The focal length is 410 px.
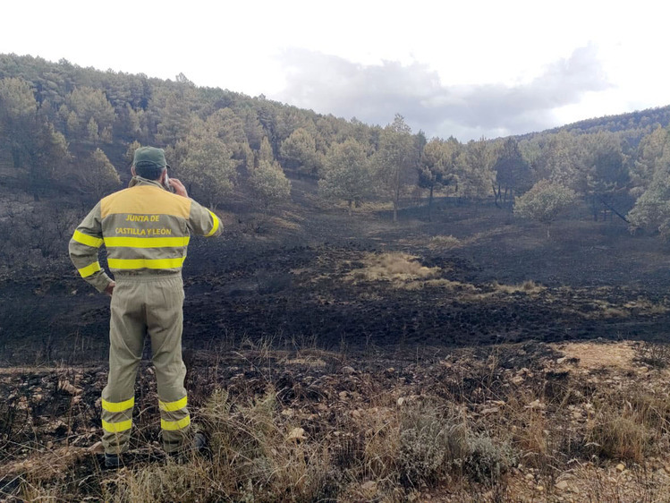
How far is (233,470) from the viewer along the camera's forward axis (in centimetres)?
261

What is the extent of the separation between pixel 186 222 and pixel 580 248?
2612 cm

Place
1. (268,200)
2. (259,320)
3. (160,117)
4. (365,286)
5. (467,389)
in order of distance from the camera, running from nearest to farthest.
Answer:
1. (467,389)
2. (259,320)
3. (365,286)
4. (268,200)
5. (160,117)

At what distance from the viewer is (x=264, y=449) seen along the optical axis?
2768 millimetres

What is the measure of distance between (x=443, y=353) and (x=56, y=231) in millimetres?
21326

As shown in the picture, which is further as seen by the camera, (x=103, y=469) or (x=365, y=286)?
(x=365, y=286)

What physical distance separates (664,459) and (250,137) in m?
55.7

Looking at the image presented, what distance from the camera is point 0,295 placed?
1348 cm

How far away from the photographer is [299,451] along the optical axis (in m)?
2.68

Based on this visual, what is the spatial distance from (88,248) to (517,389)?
14.4ft

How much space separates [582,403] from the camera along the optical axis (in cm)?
407

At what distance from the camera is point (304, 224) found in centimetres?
3482

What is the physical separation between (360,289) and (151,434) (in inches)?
440

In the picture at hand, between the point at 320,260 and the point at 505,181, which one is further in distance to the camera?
the point at 505,181

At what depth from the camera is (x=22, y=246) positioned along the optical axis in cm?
1918

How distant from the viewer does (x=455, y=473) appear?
9.10 ft

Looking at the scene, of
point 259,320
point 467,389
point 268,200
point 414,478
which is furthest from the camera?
point 268,200

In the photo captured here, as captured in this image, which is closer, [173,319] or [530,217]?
[173,319]

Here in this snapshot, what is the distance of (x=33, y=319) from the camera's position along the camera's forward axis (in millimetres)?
10873

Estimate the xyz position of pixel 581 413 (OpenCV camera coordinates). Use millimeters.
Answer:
(2374, 1550, 3846)

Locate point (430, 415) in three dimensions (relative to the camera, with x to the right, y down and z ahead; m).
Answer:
(0.76, 1.29, 3.22)

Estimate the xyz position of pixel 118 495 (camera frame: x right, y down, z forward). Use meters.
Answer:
(-1.15, 1.30, 2.26)

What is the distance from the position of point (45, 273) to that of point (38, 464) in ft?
52.7
